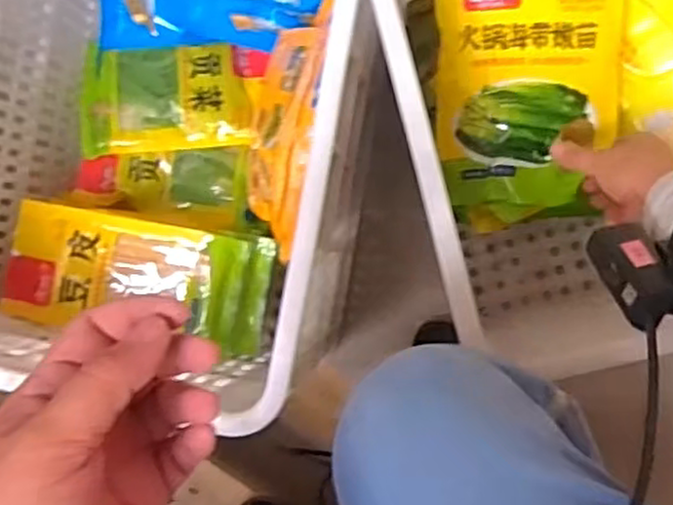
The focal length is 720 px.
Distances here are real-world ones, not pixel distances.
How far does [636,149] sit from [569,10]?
16.2 cm

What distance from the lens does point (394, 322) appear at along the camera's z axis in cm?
81.7

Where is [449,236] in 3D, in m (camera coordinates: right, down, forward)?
(0.076, -0.011, 0.486)

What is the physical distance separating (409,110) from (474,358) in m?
0.208

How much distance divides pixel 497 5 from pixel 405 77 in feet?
0.627

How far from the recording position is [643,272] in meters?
0.412

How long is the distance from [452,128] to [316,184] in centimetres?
20.7

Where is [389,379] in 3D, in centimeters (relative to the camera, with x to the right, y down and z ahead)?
(2.4, 5.8, 32.9)

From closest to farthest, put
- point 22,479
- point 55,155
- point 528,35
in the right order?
point 22,479 < point 528,35 < point 55,155

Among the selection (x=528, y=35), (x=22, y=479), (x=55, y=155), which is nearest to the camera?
(x=22, y=479)

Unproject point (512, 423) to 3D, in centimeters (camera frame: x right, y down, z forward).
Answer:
(7.6, 7.4, 31.0)

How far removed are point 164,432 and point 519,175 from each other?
463 millimetres

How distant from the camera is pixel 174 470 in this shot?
0.282 metres

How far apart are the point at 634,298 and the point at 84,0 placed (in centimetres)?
65.9

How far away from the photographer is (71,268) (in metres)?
0.695

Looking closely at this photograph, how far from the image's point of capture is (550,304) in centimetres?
74.0

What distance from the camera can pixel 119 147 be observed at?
2.510 feet

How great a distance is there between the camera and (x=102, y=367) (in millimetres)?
235

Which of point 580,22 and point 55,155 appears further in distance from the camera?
point 55,155

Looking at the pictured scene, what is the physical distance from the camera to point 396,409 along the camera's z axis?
0.316 m

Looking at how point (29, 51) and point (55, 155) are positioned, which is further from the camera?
point (55, 155)

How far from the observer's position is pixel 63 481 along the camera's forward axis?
21.8 centimetres

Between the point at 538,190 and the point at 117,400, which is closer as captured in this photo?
the point at 117,400
